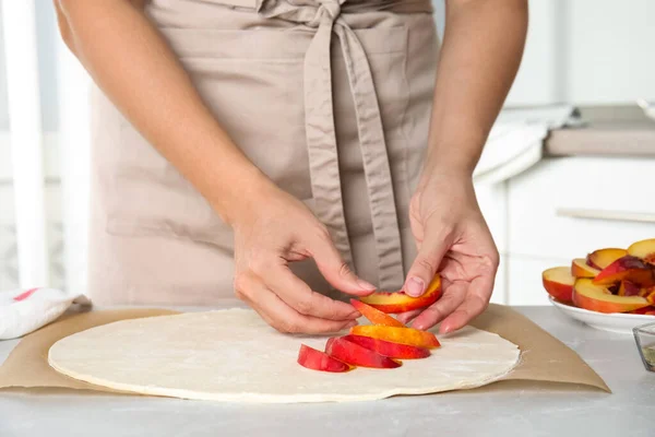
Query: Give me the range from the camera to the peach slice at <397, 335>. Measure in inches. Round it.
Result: Roughly 41 inches.
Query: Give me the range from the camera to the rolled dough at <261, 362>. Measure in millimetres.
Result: Roughly 1021 millimetres.
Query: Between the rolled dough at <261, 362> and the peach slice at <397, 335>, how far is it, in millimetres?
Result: Roughly 105 millimetres.
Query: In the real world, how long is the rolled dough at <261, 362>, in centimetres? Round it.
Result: Roughly 34 centimetres.
